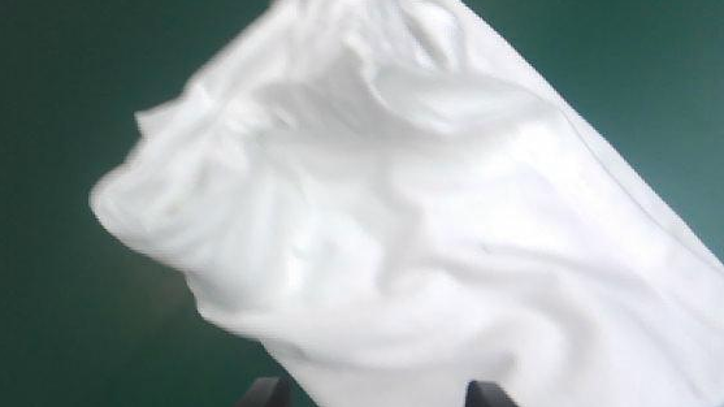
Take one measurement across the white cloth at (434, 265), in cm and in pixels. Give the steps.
Physical span ≈ 17.8 cm
Edge pixels: (309, 392), (580, 117)
Span in the image = √((580 - 309)² + (392 - 117)²) = 386 px
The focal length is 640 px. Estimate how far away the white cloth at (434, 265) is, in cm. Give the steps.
Depth = focal length · physical span / span in the image = 640 · 17.8 / 386 = 29.5 cm
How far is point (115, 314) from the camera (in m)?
0.34
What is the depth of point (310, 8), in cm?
31.8
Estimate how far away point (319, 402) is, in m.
0.30
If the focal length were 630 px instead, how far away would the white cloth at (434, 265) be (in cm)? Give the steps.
Depth = focal length · physical span / span in the image = 630 · 17.8 / 386 = 29.1 cm
